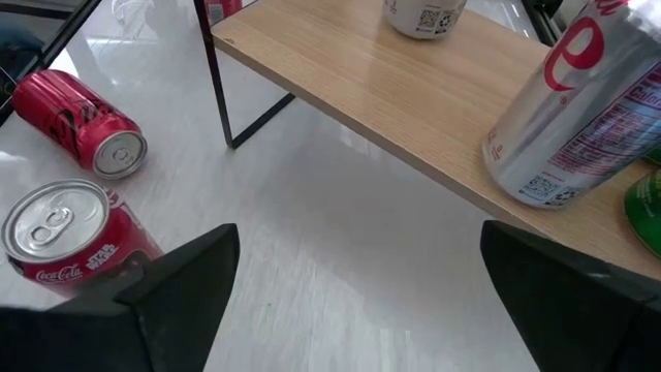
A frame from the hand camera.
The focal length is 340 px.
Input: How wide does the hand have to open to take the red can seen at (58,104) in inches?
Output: About 2.3 inches.
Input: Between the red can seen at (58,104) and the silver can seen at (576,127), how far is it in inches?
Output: About 15.8 inches.
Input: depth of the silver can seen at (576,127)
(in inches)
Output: About 6.0 inches.
